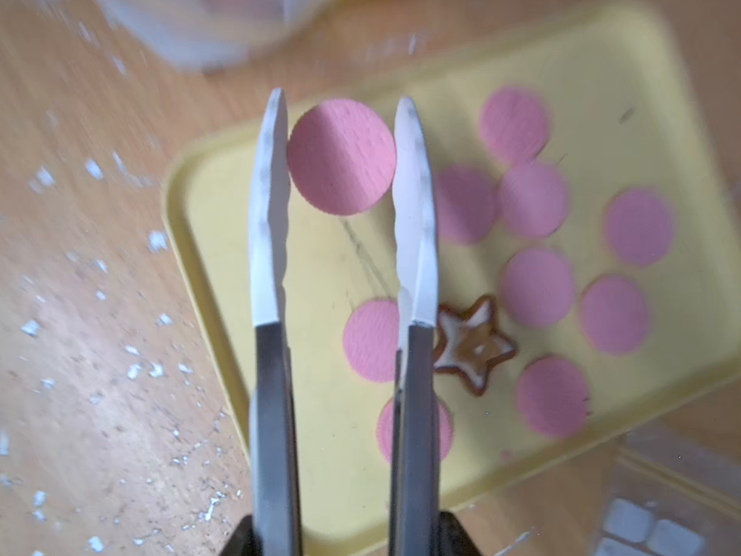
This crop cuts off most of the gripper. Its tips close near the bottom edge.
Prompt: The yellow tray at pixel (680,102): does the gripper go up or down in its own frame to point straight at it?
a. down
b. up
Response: b

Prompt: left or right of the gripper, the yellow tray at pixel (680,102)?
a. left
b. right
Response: b

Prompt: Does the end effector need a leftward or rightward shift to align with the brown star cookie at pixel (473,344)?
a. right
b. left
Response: a

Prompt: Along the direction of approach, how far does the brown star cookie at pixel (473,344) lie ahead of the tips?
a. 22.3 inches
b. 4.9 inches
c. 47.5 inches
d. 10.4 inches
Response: b

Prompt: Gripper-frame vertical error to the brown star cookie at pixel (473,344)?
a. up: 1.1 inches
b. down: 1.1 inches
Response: b

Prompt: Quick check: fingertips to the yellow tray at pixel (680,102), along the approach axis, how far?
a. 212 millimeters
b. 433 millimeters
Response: a

